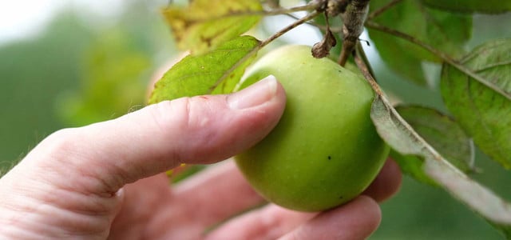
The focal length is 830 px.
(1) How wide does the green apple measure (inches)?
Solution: 2.3 inches
